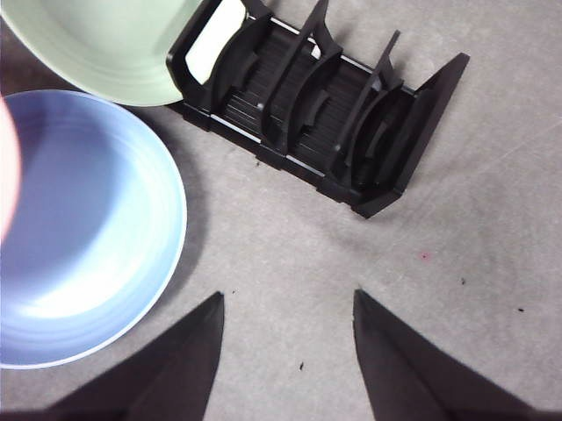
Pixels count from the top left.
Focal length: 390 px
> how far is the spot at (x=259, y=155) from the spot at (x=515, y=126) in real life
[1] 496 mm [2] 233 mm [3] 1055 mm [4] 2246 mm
[2]
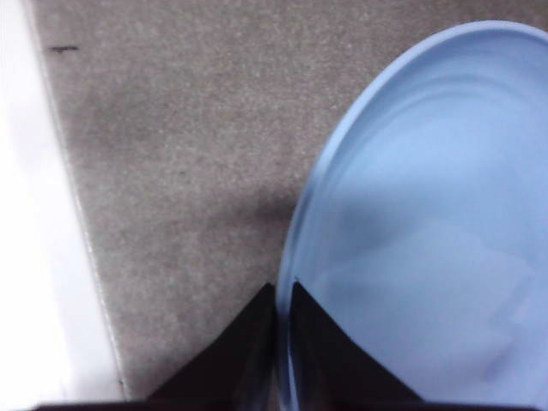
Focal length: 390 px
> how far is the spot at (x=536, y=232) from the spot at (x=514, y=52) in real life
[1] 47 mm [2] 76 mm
[2]
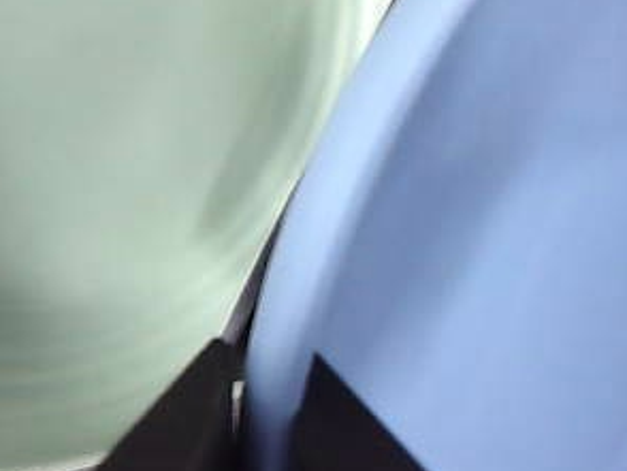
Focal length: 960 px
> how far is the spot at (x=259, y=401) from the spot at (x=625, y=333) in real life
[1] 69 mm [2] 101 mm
[2]
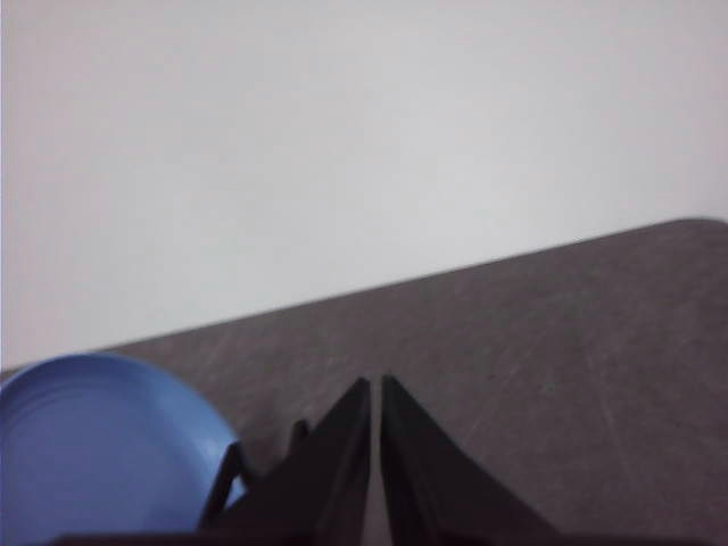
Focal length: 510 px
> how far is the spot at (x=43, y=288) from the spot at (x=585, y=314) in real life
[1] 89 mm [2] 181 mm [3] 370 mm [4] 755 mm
[4]
